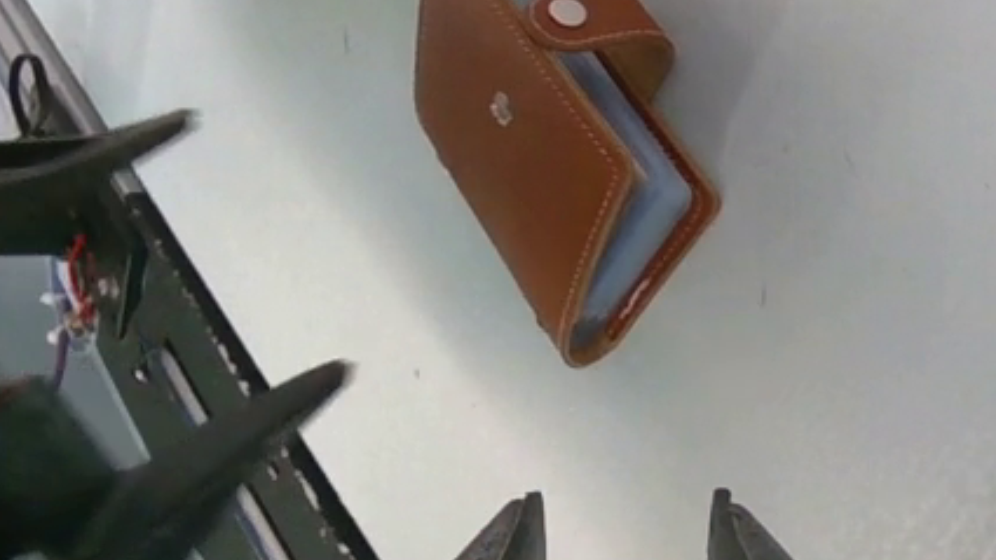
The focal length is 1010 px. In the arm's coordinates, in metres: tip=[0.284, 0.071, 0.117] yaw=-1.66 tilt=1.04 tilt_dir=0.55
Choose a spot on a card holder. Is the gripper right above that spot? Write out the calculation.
Card holder: at (547, 55)
Where the gripper would land: (967, 441)
Offset right in the picture ≈ -0.096 m
Offset up in the picture ≈ 0.091 m
Picture right, in the arm's axes = (cos(yaw), sin(yaw)) = (cos(-1.66), sin(-1.66)) = (-0.089, -0.996)
Picture up, in the arm's axes = (-sin(yaw), cos(yaw)) = (0.996, -0.089)
Move = offset right × picture right + offset up × picture up = -0.096 × (-0.089, -0.996) + 0.091 × (0.996, -0.089) = (0.099, 0.088) m
New position = tip + move = (0.284, 0.071) + (0.099, 0.088) = (0.383, 0.159) m
Length of the move = √(0.099² + 0.088²) = 0.132 m
Lined up (within 0.02 m)? 0.132 ≥ 0.02, so no
